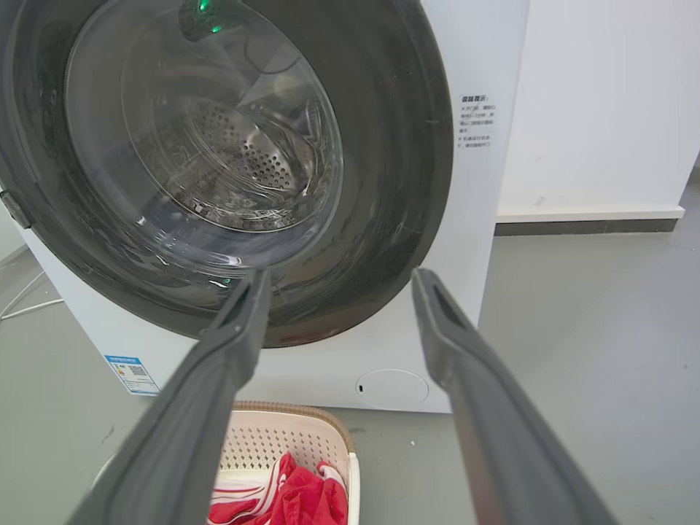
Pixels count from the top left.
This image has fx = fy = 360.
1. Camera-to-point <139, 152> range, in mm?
424 mm
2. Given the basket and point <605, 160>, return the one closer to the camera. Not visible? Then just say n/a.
the basket
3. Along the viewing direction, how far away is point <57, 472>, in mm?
608 mm
